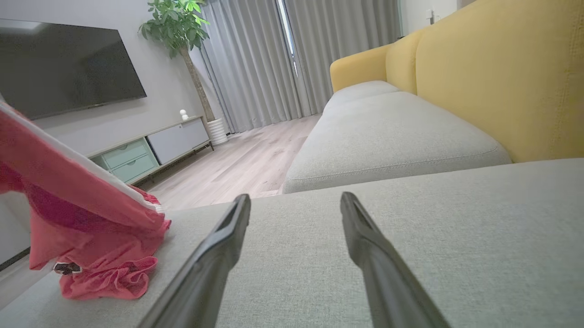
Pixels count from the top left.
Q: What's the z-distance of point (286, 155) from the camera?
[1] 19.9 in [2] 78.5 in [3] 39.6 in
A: 2
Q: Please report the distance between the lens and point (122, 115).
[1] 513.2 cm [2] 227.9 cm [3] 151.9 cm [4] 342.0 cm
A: 2
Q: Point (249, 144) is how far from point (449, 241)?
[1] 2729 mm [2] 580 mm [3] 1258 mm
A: 1
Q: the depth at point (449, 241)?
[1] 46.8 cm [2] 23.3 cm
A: 2
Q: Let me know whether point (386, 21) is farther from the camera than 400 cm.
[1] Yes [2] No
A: 2
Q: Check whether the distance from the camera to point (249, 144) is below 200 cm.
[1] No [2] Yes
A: 1
